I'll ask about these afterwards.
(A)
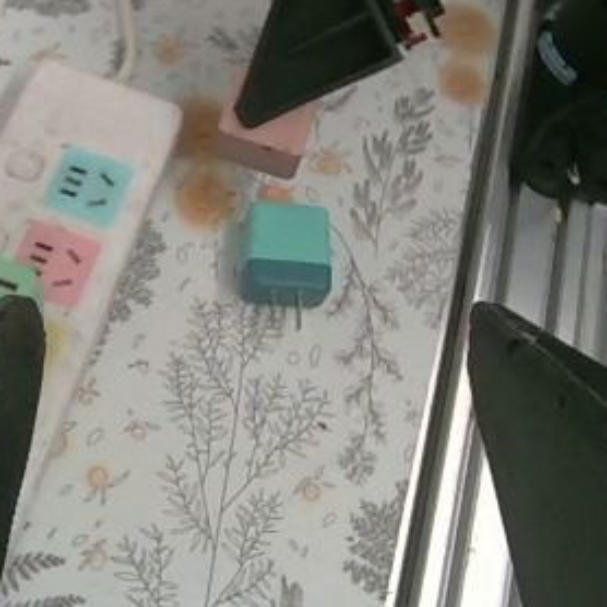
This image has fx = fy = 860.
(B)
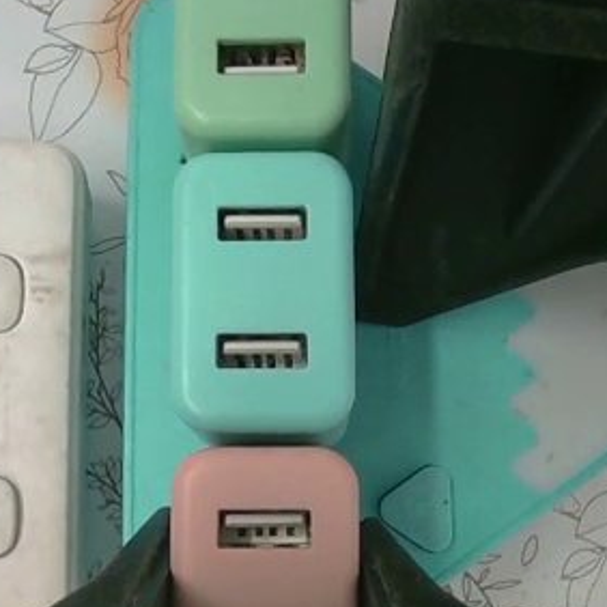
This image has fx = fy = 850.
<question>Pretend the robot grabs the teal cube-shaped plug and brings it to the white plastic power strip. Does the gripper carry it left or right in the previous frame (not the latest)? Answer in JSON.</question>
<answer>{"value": "left"}</answer>
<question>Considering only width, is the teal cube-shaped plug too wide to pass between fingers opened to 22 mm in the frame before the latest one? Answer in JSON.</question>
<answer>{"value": true}</answer>
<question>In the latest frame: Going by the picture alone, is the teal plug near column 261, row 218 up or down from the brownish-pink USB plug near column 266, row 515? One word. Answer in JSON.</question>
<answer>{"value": "up"}</answer>
